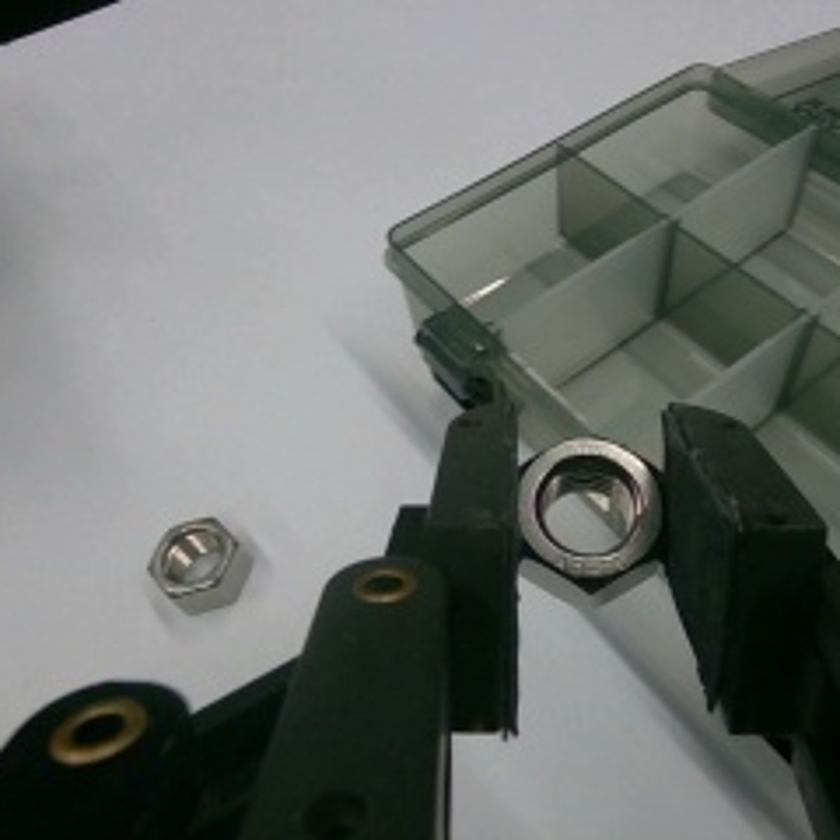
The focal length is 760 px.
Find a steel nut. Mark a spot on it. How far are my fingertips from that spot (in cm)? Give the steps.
Where the fingertips would meet: at (584, 463), depth ≈ 11.2 cm
Steel nut: at (201, 561), depth ≈ 19.6 cm
Forward = object depth − fingertip depth = 19.6 − 11.2 = 8.4 cm
Right of the fingertips ≈ -9.2 cm
Down from the fingertips ≈ 3.0 cm
Total distance = √(forward² + right² + down²) = √(8.4² + (-9.2)² + 3.0²) = 12.8 cm
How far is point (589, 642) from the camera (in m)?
0.19
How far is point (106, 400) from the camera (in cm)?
23.9
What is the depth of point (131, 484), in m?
0.22
